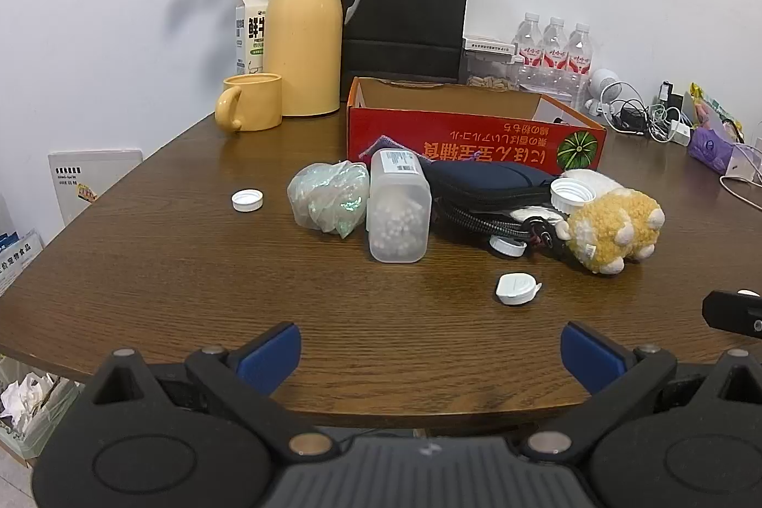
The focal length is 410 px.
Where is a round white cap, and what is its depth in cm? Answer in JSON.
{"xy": [515, 289], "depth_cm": 27.1}
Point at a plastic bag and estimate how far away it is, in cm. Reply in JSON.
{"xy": [326, 196], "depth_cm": 29.9}
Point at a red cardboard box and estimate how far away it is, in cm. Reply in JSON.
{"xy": [445, 121], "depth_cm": 45.2}
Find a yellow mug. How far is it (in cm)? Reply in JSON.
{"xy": [250, 102], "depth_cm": 54.4}
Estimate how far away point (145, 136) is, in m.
0.879
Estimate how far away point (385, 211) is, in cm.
28.4
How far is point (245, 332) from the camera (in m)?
0.223
